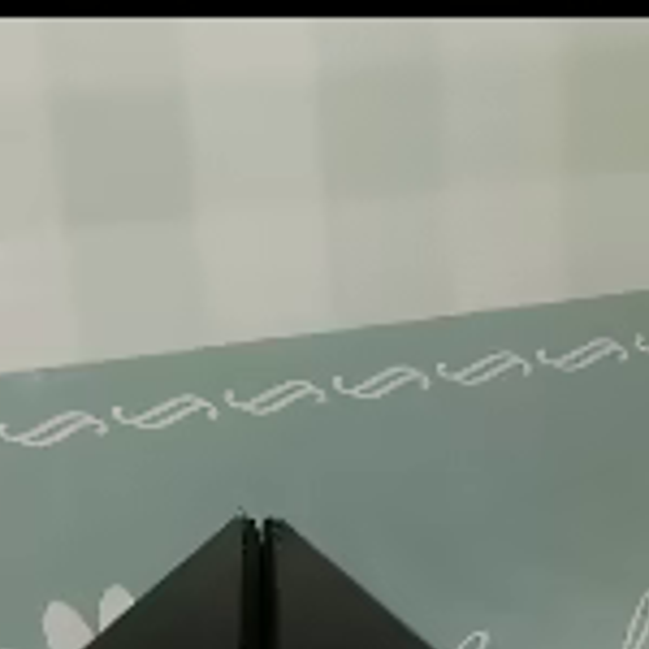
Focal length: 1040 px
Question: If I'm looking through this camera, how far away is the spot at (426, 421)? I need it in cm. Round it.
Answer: About 34 cm

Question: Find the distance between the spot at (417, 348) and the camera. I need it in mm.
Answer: About 341 mm

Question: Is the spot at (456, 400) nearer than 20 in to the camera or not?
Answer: Yes

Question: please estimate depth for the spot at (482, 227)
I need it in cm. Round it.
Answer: About 34 cm

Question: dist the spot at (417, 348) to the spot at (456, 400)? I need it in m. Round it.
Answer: About 0.02 m

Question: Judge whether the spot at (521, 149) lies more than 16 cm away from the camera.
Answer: Yes

